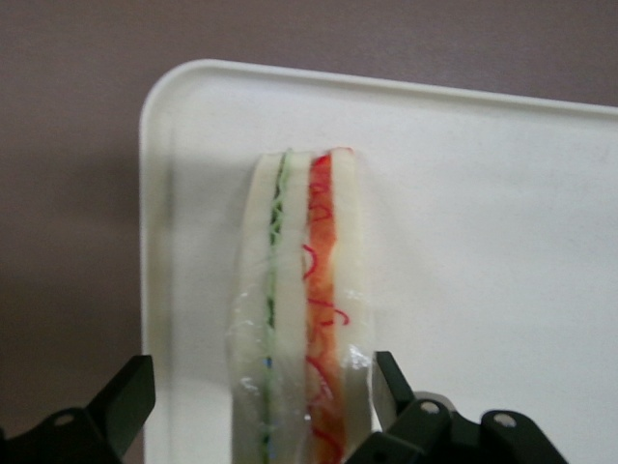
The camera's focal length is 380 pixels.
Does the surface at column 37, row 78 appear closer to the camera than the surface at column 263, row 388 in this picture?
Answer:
Nope
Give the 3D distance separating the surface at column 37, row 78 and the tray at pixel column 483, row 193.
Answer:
About 23.6 centimetres.
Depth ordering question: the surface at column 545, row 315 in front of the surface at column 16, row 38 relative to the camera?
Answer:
Nope
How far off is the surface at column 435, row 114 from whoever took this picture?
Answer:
Somewhere near 19.0 centimetres.
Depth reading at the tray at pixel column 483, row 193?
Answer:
20.0 centimetres, roughly.
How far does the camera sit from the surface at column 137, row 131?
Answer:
Looks like 19.3 centimetres.
